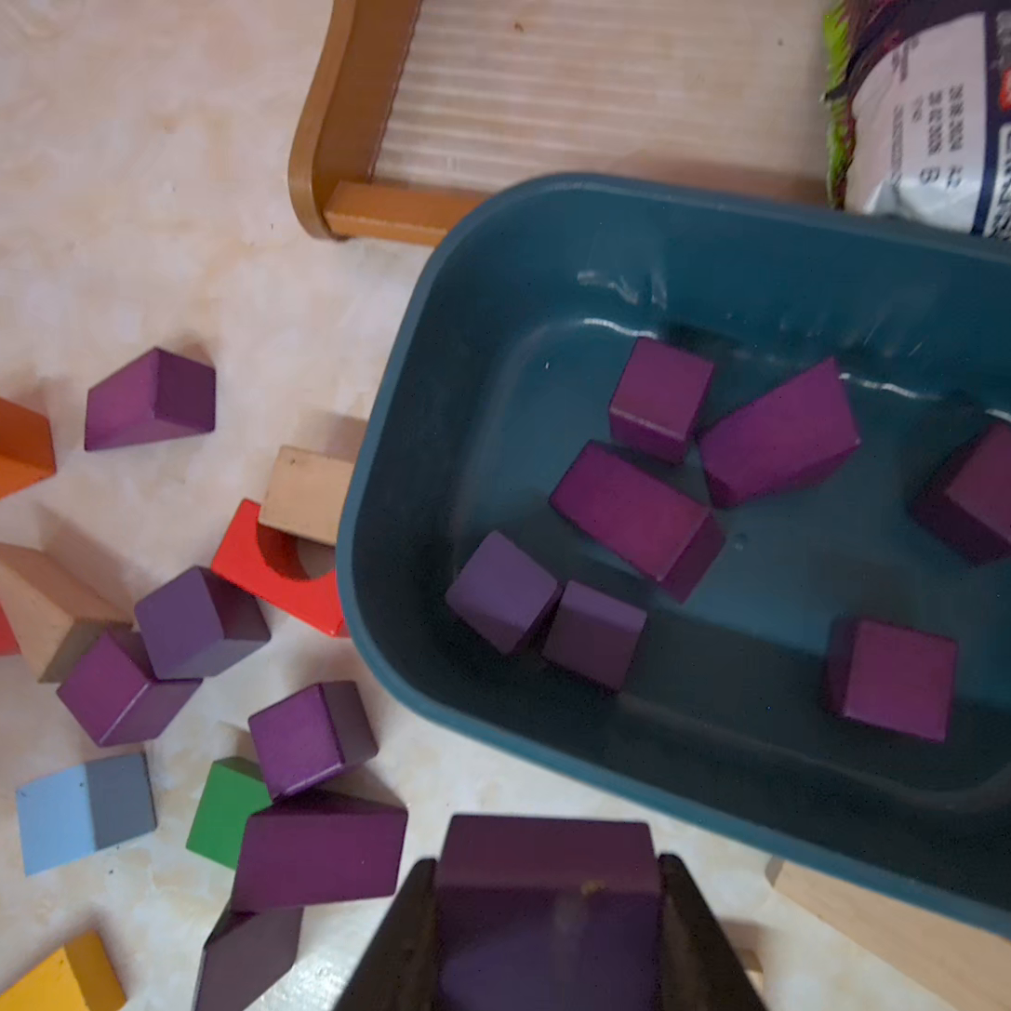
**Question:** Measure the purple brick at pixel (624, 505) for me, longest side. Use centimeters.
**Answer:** 6.1

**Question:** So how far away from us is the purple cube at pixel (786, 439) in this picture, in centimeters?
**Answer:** 21.0

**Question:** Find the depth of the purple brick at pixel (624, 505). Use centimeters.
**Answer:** 22.5

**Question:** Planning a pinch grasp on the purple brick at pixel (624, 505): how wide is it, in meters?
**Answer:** 0.028

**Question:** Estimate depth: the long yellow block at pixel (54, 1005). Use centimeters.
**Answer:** 22.8

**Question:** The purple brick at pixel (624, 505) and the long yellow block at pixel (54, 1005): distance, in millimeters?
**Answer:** 269

